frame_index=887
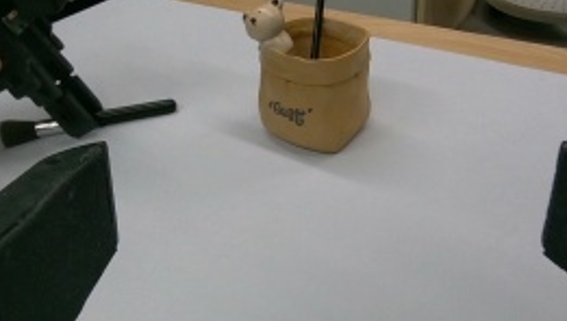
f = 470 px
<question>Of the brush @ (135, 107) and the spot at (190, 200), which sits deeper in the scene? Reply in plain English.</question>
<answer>I'd go with the brush @ (135, 107).</answer>
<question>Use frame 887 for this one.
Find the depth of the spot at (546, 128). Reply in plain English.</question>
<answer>It's about 34.2 centimeters away.</answer>
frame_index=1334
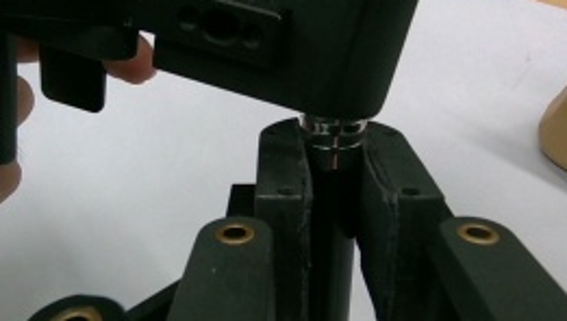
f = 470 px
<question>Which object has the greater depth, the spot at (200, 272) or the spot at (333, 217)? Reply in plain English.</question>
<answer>It would be the spot at (333, 217).</answer>
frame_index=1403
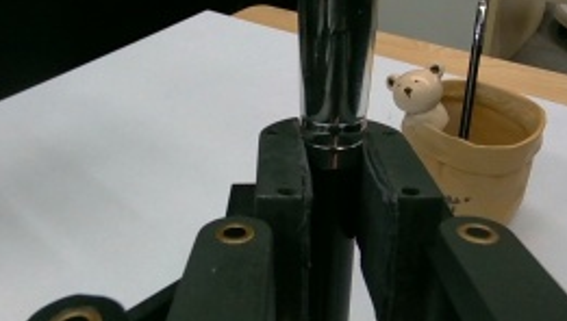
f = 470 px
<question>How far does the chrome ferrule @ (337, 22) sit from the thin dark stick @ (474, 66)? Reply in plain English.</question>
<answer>It's about 23.7 centimeters.</answer>
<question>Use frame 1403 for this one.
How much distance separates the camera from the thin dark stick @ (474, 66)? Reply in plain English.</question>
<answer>It's 28.9 centimeters away.</answer>
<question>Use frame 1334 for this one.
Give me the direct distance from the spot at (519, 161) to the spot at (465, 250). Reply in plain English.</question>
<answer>The distance is about 23.7 centimeters.</answer>
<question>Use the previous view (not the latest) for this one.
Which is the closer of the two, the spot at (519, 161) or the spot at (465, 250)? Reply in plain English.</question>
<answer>The spot at (465, 250) is nearer.</answer>
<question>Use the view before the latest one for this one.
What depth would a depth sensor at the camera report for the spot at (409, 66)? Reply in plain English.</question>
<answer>The spot at (409, 66) sits about 35.8 centimeters away.</answer>
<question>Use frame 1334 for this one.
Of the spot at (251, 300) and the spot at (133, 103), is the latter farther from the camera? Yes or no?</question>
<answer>Yes</answer>
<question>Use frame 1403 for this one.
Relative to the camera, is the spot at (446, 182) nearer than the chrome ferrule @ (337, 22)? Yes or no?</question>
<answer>No</answer>
